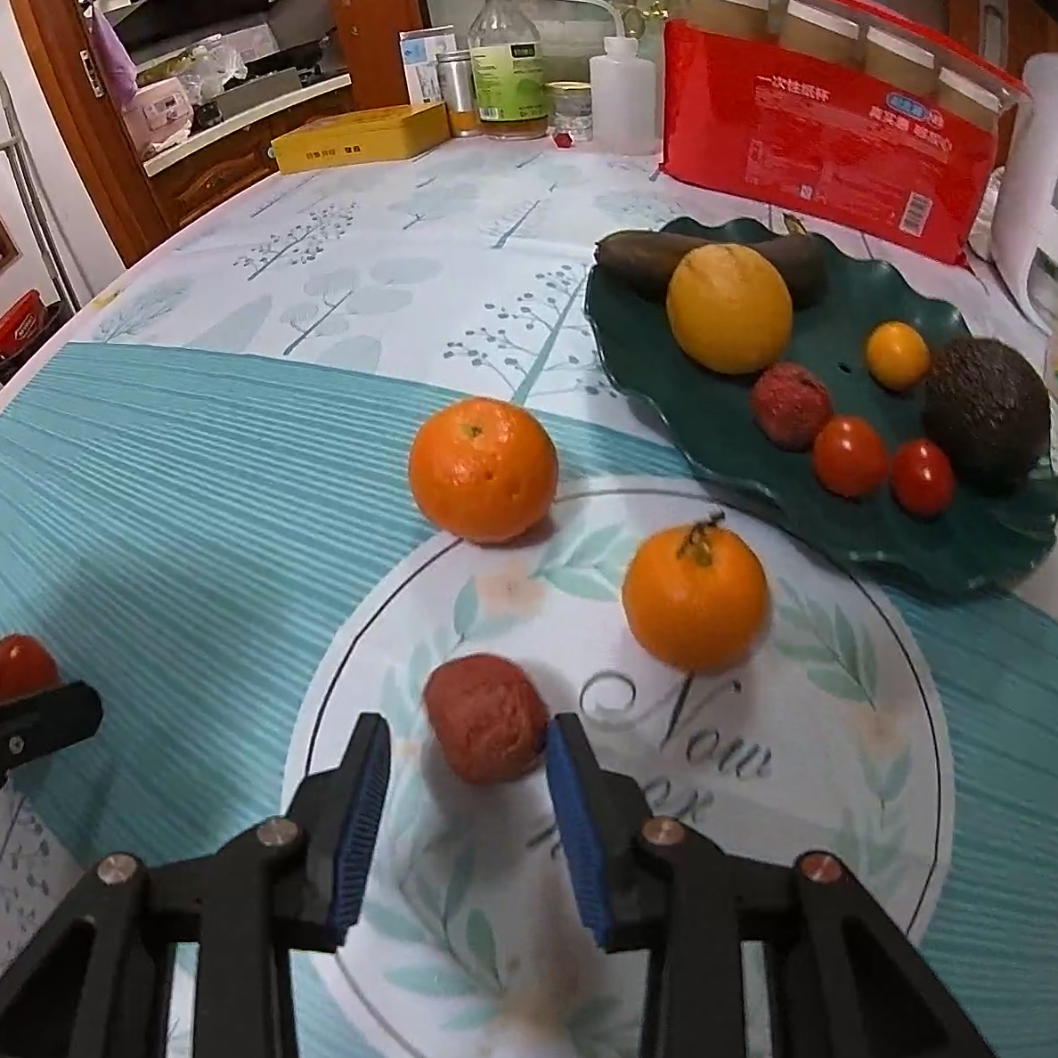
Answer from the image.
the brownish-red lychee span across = 26mm.
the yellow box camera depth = 406mm.
